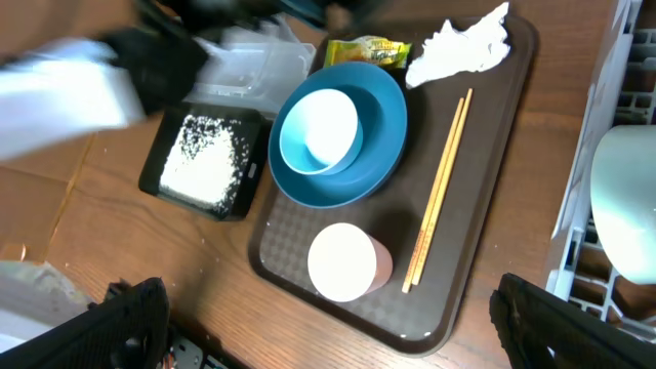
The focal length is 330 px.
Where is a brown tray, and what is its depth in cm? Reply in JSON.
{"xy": [408, 319], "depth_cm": 36.9}
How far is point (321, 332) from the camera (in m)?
0.419
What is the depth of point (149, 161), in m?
0.660
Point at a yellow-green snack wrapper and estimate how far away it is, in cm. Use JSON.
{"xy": [372, 49], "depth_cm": 47.4}
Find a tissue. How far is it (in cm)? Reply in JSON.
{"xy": [469, 50], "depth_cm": 39.3}
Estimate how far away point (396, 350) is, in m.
0.361
